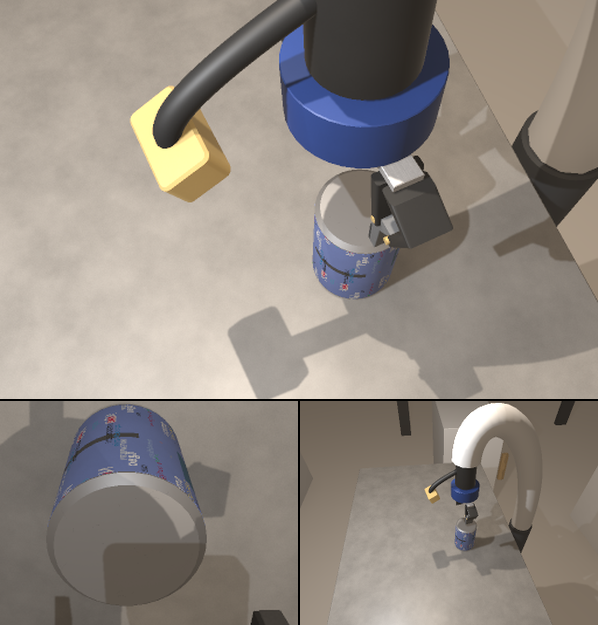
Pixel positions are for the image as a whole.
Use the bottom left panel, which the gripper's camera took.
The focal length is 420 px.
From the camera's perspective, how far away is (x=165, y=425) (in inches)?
10.17

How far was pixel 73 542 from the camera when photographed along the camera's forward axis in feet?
0.620

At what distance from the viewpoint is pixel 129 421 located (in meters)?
0.235

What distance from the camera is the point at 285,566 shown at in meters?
0.344

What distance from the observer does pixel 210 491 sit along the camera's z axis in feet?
1.001
